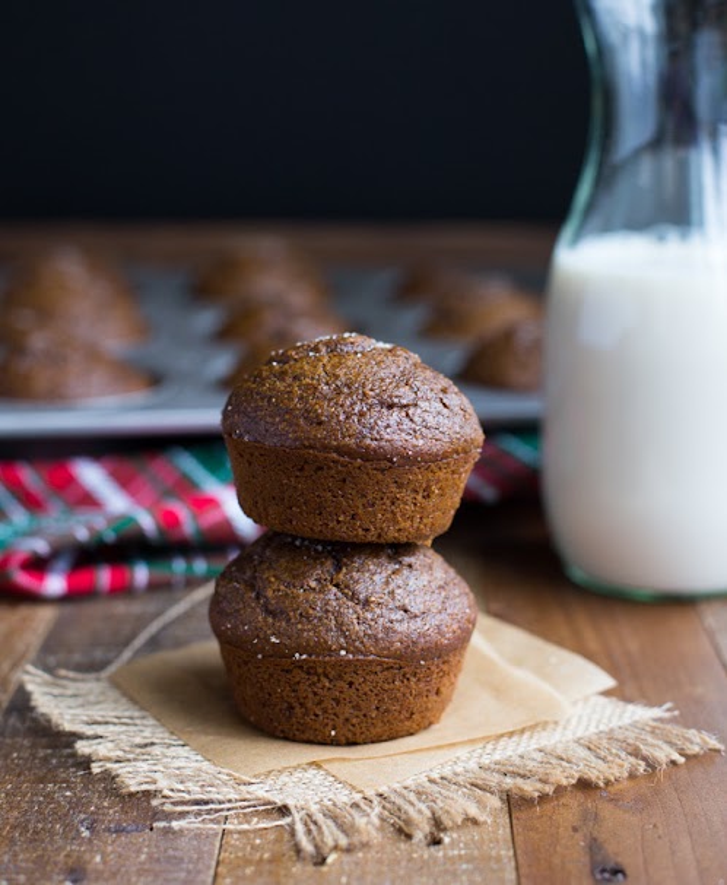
Any idea how far the bottom muffin located at <342, 637> is from the burlap mat located at <364, 787>, in centimetres?
Answer:
approximately 4.1 cm
Tell me if the burlap mat is beyond 30 cm from the camera.
Answer:
yes
Guess how far the bottom muffin located at <342, 637> is from the lens. I need it in centimetres.
Answer:
approximately 56.9 cm
i need the depth for the top muffin located at <351, 441>
I need it in centimetres.
Answer:
approximately 56.3 cm
Okay, the stacked muffin located at <345, 542> versus the surface at <583, 450>: which one's closer to the camera?
Answer:
the stacked muffin located at <345, 542>
How far away from the viewer does the surface at <105, 606> sit, in centimetres?
Answer:
approximately 70.6 cm
